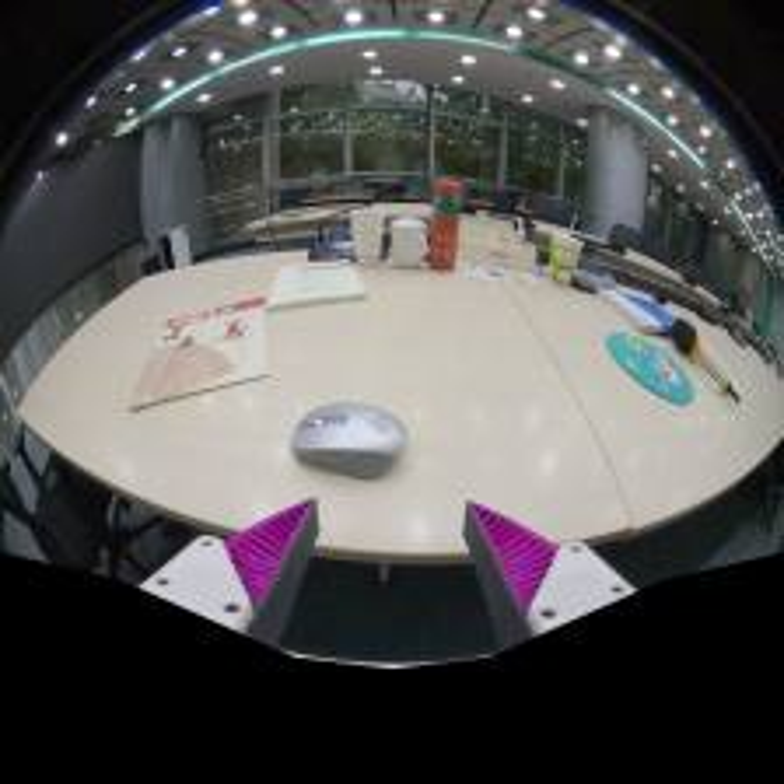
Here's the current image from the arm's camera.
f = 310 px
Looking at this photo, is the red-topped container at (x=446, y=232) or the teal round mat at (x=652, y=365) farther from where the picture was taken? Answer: The red-topped container is farther.
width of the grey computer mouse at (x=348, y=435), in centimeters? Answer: Something like 5.9 cm.
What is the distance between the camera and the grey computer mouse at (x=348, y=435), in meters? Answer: Maybe 0.240 m.
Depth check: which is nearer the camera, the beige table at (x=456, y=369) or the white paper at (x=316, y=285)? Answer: It looks like the beige table is nearer.
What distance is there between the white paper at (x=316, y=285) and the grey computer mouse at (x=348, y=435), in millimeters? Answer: Around 426 mm, point to point.
